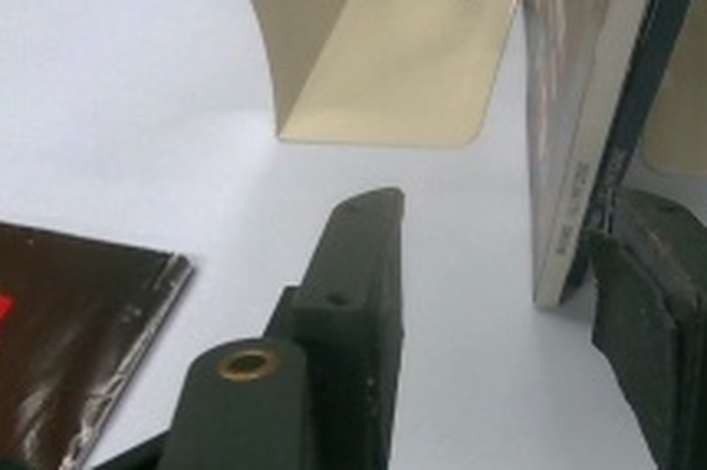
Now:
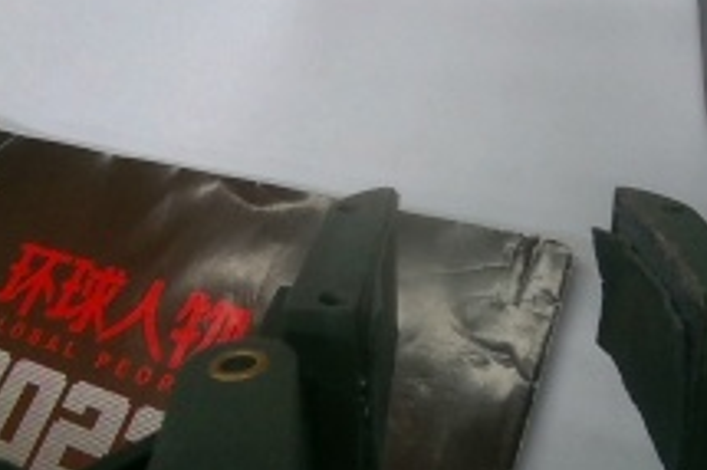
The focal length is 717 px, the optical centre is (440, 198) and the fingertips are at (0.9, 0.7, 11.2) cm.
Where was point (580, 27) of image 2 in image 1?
[450, 236]
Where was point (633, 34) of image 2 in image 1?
[484, 242]
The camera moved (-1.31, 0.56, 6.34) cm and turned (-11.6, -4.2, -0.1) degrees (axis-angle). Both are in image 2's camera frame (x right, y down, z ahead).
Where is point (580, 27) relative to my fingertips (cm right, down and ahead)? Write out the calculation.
Same point in image 1: (450, 236)
Lens distortion: small
With the camera's turn undone = (450, 236) rotated by (11.6, 4.2, 0.1) degrees = (503, 90)
Parallax in x = 503 - 580 = -77 px
Pixels from centre = 503 - 440 = 63 px
Depth = (focal length * move right - pixels from centre * move ahead) / parallax = (717 * (-1.31) - 63 * 6.34) / (-77) = (-939.27 - 399.42) / (-77) = -1338.69 / (-77) = 17.4 cm
Right of the camera = (x - centre x) * depth / focal length = (580 - 440) * 17.4 / 717 = 3.4 cm
Down from the camera = (y - centre y) * depth / focal length = (27 - 198) * 17.4 / 717 = -4.1 cm
From the fingertips = (right, down, depth) - fingertips = (3.4, -4.1, 17.4) - (0.9, 0.7, 11.2) = (2.5, -4.8, 6.2) cm
Between the fingers? no
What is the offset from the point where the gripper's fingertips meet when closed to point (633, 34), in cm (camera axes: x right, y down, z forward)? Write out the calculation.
Same point in image 1: (484, 242)
Lens distortion: small
With the camera's turn undone = (484, 242) rotated by (11.6, 4.2, 0.1) degrees = (538, 96)
Parallax in x = 538 - 633 = -95 px
Pixels from centre = 538 - 440 = 98 px
Depth = (focal length * move right - pixels from centre * move ahead) / parallax = (717 * (-1.31) - 98 * 6.34) / (-95) = (-939.27 - 621.32) / (-95) = -1560.59 / (-95) = 16.4 cm
Right of the camera = (x - centre x) * depth / focal length = (633 - 440) * 16.4 / 717 = 4.4 cm
Down from the camera = (y - centre y) * depth / focal length = (34 - 198) * 16.4 / 717 = -3.8 cm
From the fingertips = (right, down, depth) - fingertips = (4.4, -3.8, 16.4) - (0.9, 0.7, 11.2) = (3.5, -4.5, 5.2) cm
Between the fingers? no
